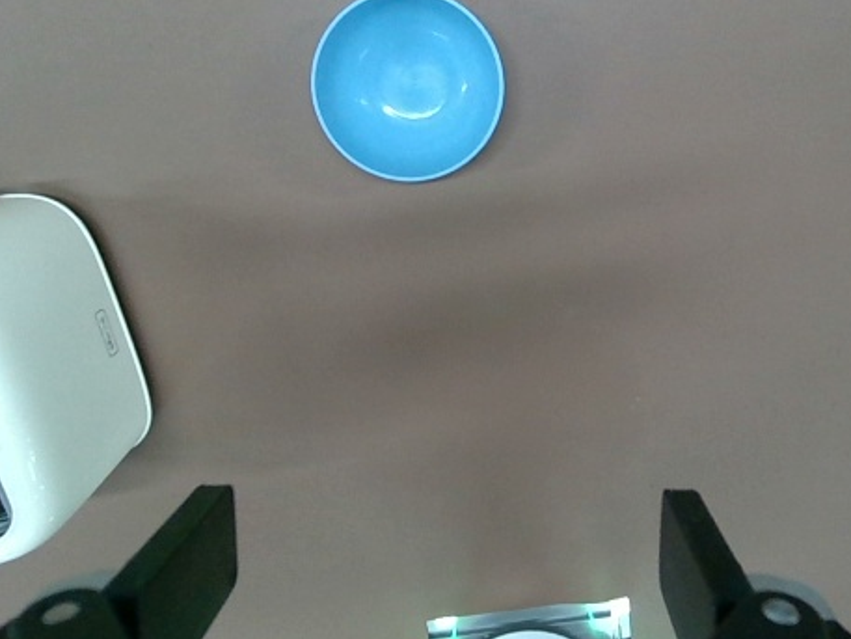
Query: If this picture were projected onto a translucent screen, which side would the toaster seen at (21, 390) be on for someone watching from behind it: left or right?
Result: Right
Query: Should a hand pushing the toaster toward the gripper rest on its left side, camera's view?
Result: Yes
